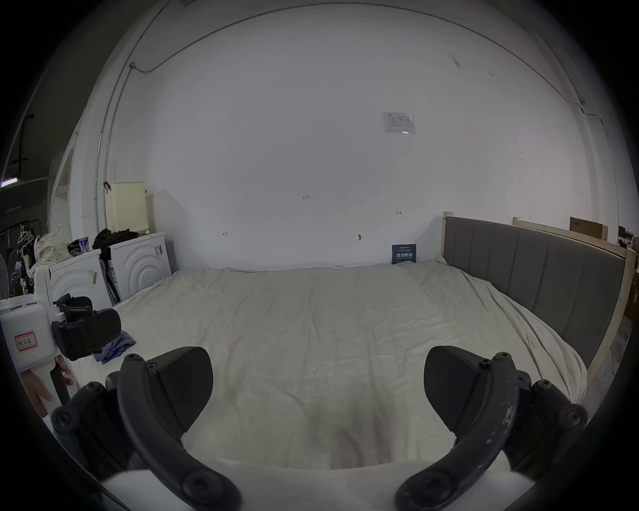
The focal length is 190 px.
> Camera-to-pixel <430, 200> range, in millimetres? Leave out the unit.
1114
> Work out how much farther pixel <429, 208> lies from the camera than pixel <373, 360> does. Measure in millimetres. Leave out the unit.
712
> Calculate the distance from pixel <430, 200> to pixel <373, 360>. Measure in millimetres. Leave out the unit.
1136
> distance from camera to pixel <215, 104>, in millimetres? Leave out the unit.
1046
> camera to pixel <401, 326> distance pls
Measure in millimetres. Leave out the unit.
526
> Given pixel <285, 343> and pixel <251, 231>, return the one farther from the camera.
pixel <251, 231>
